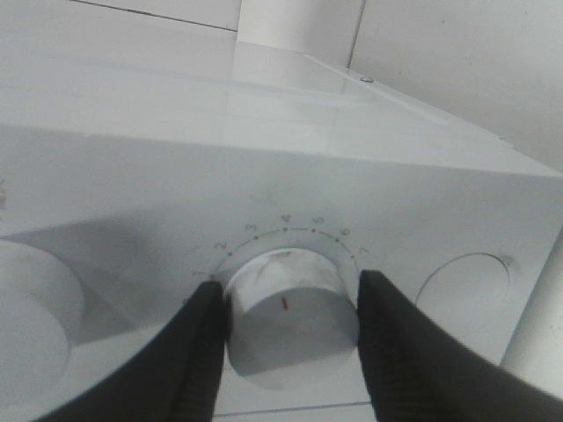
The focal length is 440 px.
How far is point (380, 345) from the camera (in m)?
0.10
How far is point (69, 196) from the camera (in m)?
0.11
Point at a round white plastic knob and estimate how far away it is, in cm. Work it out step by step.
Location: (295, 328)
Endpoints: (227, 342), (344, 286)
Apparent size = sqrt((344 - 227)**2 + (342 - 286)**2) = 130 px
True size ~ 3.3 cm
Distance from the camera = focal length * true size / apparent size = 440 * 3.3 / 130 = 11.2 cm
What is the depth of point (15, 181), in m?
0.10
